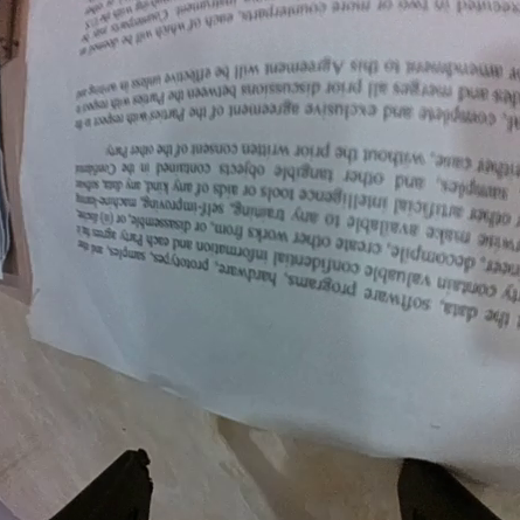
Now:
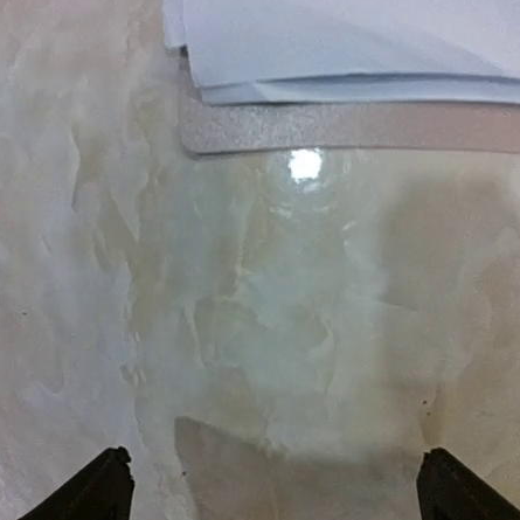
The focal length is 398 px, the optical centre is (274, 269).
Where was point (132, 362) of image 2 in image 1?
[227, 460]
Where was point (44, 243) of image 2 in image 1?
[118, 371]
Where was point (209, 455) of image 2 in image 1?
out of view
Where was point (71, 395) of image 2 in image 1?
[186, 488]
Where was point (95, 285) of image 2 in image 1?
[173, 402]
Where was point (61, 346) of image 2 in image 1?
[164, 452]
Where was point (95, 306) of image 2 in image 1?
[179, 419]
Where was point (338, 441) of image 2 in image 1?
hidden
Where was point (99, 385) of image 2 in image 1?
[206, 479]
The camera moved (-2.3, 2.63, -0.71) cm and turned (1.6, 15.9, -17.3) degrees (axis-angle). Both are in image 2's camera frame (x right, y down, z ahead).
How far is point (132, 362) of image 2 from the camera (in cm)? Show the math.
Same point in image 1: (227, 460)
Lens distortion: too large to triangulate
Estimated depth ≈ 11.9 cm
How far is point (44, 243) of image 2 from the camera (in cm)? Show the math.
Same point in image 1: (118, 371)
Lens distortion: too large to triangulate
Estimated depth ≈ 12.2 cm
